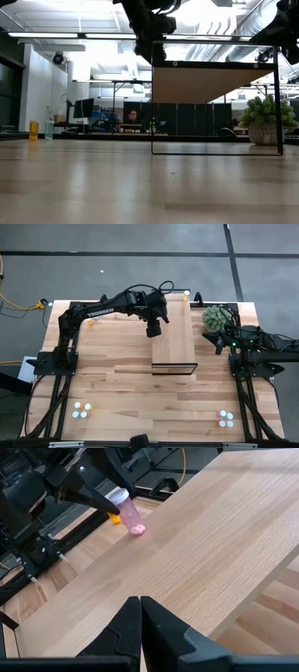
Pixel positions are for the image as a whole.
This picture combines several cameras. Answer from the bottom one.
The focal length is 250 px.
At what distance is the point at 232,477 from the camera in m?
0.340

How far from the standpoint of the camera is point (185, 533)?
0.953 ft

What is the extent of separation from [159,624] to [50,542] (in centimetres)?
73.7

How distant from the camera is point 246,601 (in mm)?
197

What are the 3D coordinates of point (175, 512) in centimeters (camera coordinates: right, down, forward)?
(3.3, -6.4, 33.3)

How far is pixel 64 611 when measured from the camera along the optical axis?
0.918 feet

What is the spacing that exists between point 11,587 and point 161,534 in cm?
57.1

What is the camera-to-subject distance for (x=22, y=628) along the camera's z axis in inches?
11.40

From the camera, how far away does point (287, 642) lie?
31.0 centimetres

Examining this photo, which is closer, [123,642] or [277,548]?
[123,642]

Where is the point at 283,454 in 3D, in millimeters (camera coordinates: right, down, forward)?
(164, -131, 326)

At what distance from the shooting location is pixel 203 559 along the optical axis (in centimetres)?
24.9

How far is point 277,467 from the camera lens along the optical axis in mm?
311

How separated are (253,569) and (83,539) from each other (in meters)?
0.615

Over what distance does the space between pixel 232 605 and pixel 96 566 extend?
183 mm

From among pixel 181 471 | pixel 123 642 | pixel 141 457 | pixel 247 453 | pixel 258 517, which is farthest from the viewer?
pixel 141 457

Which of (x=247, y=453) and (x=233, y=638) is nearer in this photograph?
(x=233, y=638)
